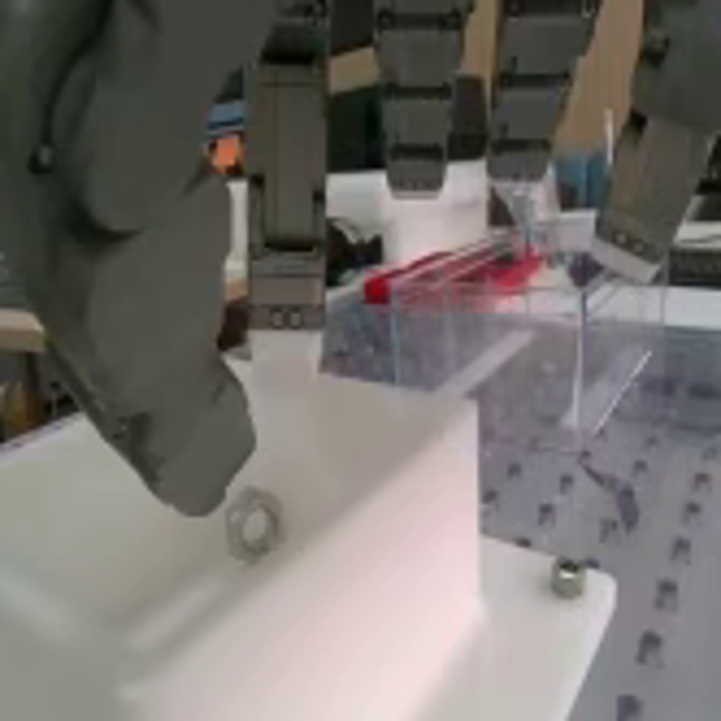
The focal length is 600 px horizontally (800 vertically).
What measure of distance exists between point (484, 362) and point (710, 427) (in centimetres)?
11.0

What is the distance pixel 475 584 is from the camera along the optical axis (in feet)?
0.565

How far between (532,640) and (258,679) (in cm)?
8.5

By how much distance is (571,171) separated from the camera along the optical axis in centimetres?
252.0

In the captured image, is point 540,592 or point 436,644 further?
point 540,592

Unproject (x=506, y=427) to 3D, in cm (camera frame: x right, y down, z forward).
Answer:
(7.2, 2.5, 29.1)

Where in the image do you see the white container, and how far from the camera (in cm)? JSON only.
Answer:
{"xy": [353, 623], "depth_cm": 13.2}

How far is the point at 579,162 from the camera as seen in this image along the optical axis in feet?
8.194

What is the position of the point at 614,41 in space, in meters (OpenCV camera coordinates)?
(1.084, -1.027, 2.516)

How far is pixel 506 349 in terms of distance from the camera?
0.934 feet

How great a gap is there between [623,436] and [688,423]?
3.5 centimetres

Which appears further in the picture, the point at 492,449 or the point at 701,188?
the point at 701,188

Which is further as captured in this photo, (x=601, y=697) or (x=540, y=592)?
(x=540, y=592)

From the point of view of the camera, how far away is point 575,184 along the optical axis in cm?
249.5

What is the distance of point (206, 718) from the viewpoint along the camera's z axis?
105 millimetres

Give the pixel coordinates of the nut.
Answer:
(254, 523)

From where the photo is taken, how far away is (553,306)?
0.263m

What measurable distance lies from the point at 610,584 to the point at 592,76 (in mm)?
2773

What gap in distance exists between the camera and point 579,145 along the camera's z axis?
2.672 m
